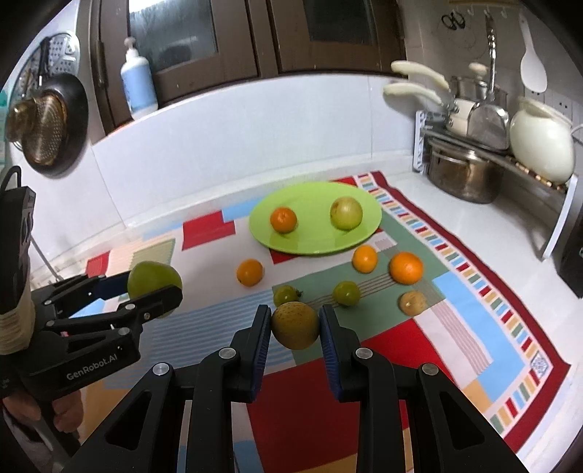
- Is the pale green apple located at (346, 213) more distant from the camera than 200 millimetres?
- yep
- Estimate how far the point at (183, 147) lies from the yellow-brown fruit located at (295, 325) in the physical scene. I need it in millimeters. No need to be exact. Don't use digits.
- three hundred ninety-eight millimetres
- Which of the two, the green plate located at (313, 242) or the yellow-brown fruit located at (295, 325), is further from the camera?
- the green plate
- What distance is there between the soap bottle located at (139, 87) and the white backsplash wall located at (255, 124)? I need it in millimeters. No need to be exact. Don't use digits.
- two hundred fifty-one millimetres
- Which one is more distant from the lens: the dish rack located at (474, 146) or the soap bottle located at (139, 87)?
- the dish rack
